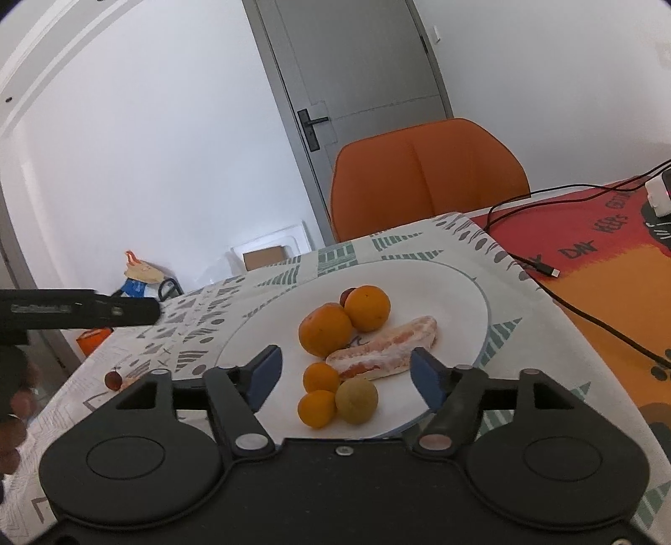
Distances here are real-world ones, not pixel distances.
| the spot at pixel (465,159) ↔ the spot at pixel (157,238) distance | 182.2 centimetres |
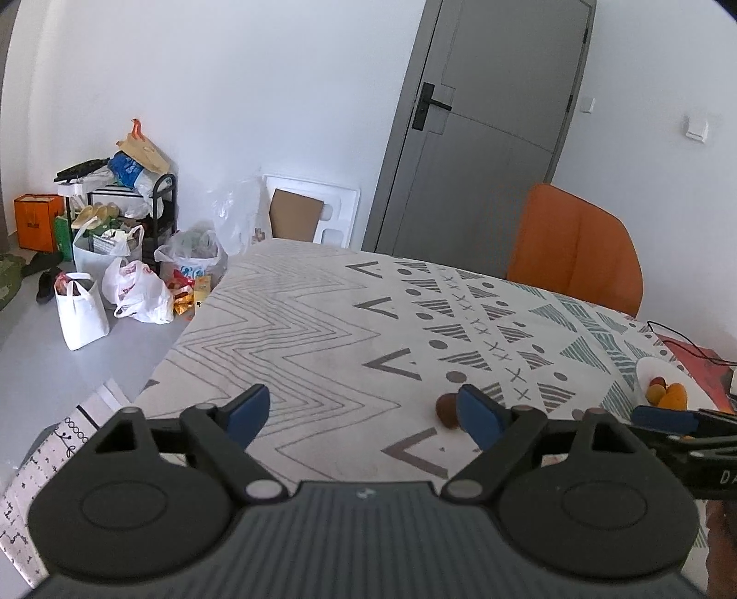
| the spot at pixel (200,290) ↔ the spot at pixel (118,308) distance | 37.9 centimetres |
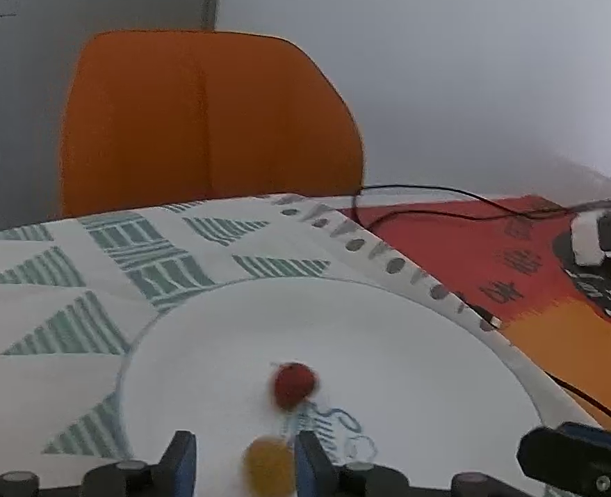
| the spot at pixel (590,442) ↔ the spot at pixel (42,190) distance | 166.7 centimetres |
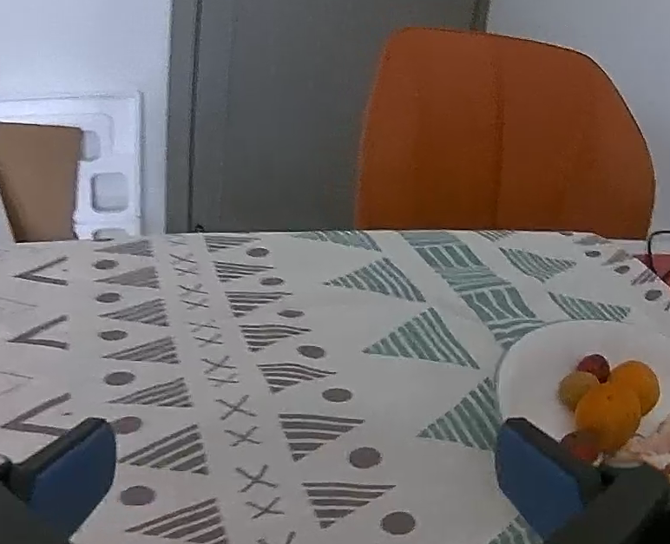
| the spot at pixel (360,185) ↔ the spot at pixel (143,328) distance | 39.3 centimetres |
